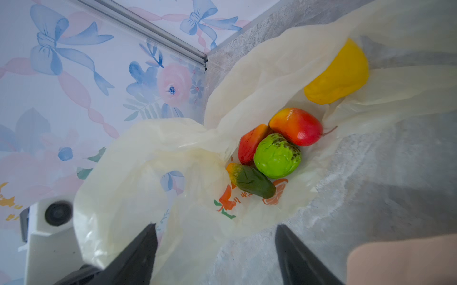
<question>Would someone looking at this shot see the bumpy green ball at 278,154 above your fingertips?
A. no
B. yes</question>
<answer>B.</answer>
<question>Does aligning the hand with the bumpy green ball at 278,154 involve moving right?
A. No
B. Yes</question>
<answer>B.</answer>
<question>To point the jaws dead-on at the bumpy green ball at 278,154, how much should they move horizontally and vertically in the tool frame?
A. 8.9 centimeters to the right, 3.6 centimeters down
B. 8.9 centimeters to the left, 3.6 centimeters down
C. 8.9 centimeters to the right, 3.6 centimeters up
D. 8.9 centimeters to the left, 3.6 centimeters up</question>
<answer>A.</answer>
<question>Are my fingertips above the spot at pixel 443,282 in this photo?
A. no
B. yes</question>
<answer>B.</answer>
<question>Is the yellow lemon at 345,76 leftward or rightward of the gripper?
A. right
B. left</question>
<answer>A.</answer>
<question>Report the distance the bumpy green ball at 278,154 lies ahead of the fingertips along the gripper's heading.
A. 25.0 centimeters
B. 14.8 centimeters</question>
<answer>B.</answer>
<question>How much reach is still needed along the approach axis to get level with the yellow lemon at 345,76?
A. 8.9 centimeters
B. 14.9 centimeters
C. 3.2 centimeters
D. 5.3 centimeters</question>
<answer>B.</answer>
